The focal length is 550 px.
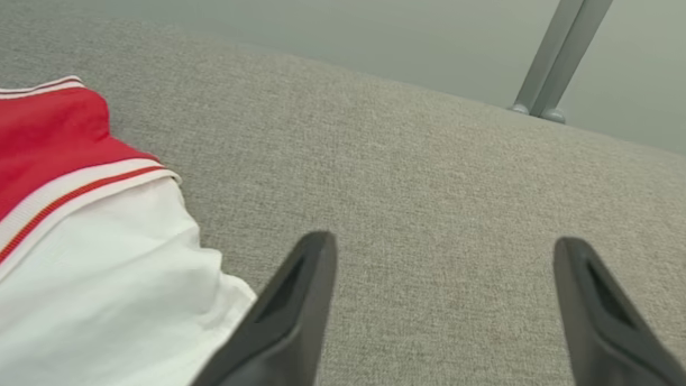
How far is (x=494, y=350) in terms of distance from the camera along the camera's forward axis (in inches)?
8.48

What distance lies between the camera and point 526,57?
68.6 cm

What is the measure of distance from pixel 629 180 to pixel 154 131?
0.300m

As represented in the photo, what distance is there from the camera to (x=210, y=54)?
1.190 ft

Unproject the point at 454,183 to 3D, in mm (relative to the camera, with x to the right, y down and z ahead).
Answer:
(63, -5, 302)

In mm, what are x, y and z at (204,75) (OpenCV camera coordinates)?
(-78, -67, 335)

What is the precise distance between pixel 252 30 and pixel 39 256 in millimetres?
482

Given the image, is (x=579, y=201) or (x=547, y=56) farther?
(x=547, y=56)

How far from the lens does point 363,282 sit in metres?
0.231

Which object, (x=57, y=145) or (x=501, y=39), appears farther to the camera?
(x=501, y=39)

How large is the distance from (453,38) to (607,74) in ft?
0.773

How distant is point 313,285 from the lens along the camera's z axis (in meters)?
0.095

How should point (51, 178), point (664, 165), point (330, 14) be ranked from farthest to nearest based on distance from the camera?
point (330, 14) > point (664, 165) > point (51, 178)

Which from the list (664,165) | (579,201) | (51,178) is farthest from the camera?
(664,165)

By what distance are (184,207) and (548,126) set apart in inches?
11.38

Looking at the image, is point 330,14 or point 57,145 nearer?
point 57,145

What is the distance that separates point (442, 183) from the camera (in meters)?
0.300

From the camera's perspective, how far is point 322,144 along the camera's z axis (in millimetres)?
304

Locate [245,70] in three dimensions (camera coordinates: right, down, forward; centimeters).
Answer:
(-5.9, -7.5, 35.6)

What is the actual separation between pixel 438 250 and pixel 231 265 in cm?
9.4

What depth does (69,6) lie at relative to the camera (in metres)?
0.372

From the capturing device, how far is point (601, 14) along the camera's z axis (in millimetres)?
661

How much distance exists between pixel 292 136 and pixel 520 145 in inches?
6.31
